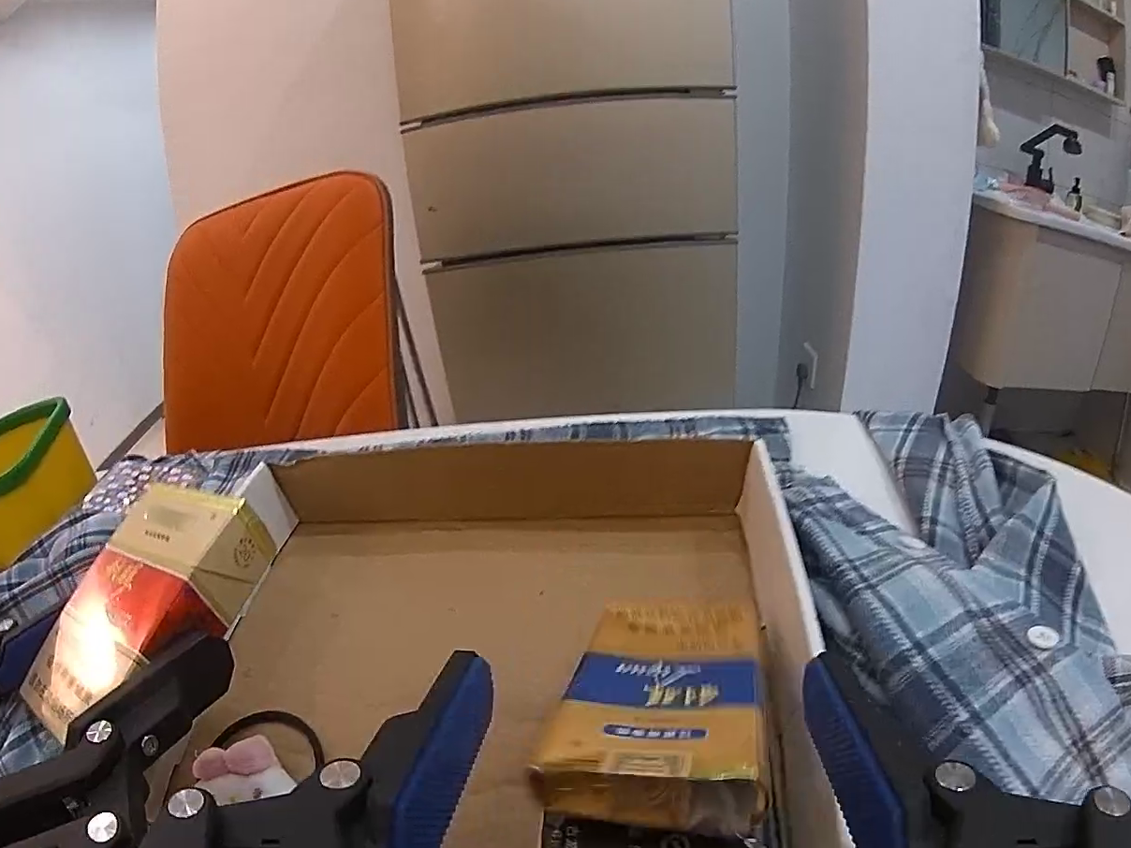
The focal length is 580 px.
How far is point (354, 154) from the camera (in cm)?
108.1
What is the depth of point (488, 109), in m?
0.69
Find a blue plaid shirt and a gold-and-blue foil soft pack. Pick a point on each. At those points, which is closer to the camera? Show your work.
Blue plaid shirt: pixel (932, 615), depth ≈ 17.7 cm
Gold-and-blue foil soft pack: pixel (656, 738), depth ≈ 13.9 cm
Depths: 13.9 < 17.7
Closer to the camera: gold-and-blue foil soft pack
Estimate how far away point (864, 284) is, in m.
0.97
